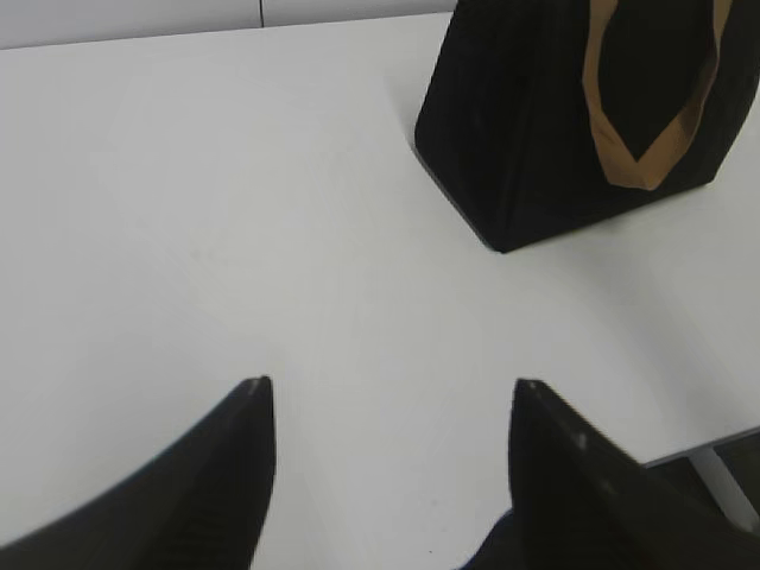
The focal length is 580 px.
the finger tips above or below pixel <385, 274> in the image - Below.
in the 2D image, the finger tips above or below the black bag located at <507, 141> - Below.
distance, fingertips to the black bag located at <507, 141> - 33.4 centimetres.
